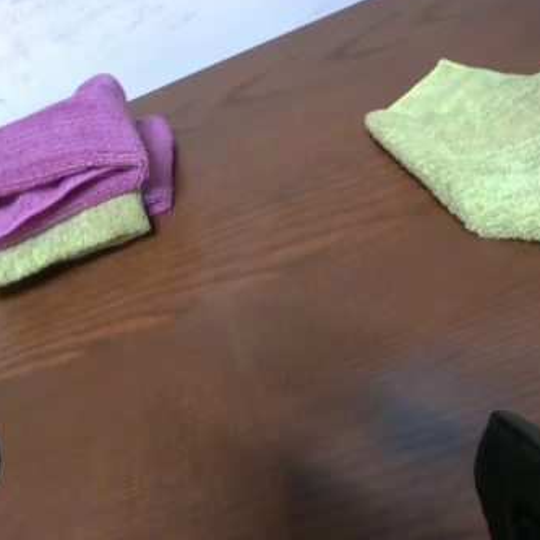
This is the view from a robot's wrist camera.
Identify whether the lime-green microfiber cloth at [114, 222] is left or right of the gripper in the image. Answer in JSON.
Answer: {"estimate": "left"}
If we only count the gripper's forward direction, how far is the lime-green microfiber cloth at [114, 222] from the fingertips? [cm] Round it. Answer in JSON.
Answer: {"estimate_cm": 28}
